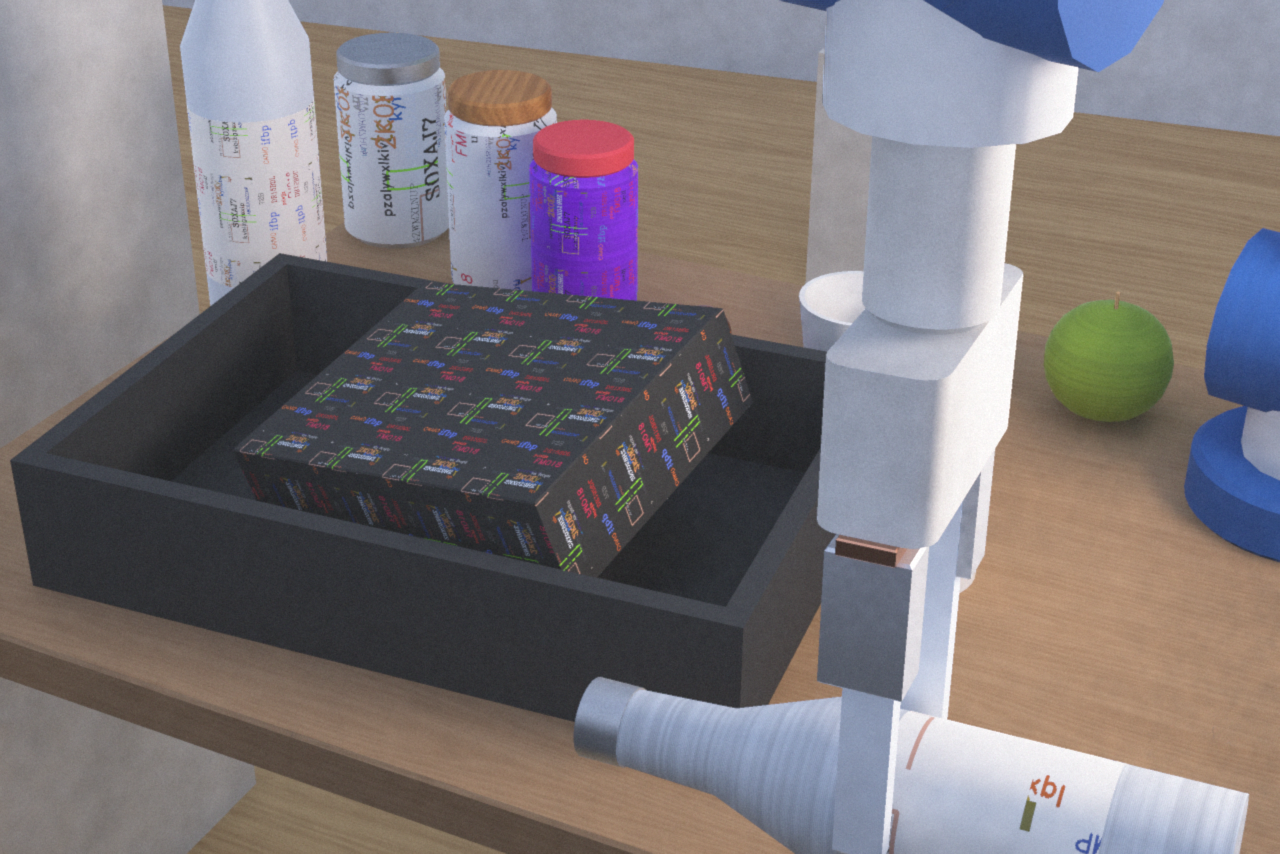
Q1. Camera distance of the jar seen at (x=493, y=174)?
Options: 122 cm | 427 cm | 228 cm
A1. 122 cm

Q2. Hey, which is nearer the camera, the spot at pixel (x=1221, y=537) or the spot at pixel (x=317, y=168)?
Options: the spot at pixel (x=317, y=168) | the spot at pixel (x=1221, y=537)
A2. the spot at pixel (x=1221, y=537)

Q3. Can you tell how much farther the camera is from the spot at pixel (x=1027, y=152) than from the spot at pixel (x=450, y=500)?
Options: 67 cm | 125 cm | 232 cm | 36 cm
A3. 232 cm

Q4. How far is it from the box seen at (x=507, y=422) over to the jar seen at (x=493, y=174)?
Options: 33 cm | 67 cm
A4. 33 cm

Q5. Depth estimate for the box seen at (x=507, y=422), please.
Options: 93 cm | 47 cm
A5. 93 cm

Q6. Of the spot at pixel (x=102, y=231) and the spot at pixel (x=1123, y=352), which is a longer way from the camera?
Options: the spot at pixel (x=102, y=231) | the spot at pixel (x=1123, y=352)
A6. the spot at pixel (x=102, y=231)

